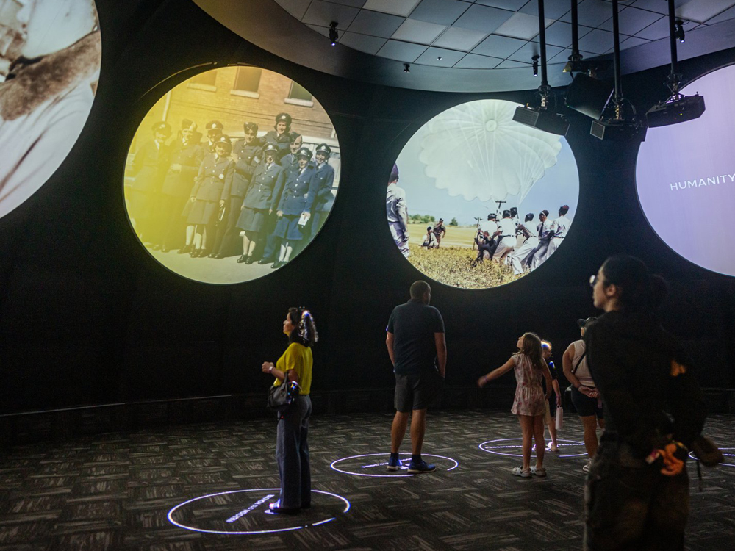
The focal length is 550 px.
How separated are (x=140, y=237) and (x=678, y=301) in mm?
6646

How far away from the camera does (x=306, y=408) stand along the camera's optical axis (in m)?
3.15

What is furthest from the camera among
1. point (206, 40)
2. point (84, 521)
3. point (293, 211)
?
point (293, 211)

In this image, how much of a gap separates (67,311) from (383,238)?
12.4 feet

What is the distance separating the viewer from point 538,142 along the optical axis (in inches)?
287

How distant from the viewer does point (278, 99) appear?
6219mm

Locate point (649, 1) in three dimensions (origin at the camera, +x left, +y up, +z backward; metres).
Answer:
(-2.55, 2.47, -4.99)

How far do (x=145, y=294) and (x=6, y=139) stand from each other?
221cm

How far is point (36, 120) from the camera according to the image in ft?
14.3

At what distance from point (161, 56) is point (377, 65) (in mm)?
2347

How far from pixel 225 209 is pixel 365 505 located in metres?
3.89

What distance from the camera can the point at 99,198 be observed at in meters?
5.34

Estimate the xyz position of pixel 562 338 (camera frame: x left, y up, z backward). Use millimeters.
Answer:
(-2730, -879, -7723)

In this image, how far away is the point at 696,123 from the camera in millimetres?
6648

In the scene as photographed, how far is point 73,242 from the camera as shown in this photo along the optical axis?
5273mm

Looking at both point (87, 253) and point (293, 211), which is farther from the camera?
point (293, 211)

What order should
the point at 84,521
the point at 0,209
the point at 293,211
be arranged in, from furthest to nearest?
the point at 293,211 → the point at 0,209 → the point at 84,521

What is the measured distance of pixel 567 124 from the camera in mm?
5227

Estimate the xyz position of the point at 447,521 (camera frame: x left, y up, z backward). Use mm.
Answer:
(-432, -1323, -2963)

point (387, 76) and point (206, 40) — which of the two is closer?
point (206, 40)

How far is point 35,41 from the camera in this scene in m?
4.12

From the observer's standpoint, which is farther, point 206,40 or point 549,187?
point 549,187

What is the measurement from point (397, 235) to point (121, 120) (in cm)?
349
